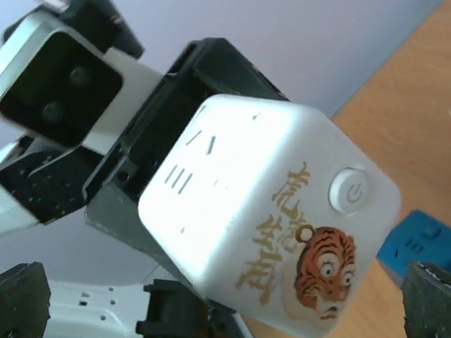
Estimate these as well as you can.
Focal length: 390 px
Q1. In this wrist photo, which way must the blue block at pixel x=422, y=238 be shifted sideways to sit at the horizontal centre?
A1. left

Q2. Which way along the image's horizontal axis does the blue block at pixel x=422, y=238 need to go to meet the white plug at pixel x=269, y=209? Reply with left or right.
A2. left

Q3. From where the camera sits, is the blue block at pixel x=422, y=238 farther or closer than the white plug?
A3. farther

Q4. Would the gripper, opening to 15 centimetres, be too small for the white plug?
A4. No.

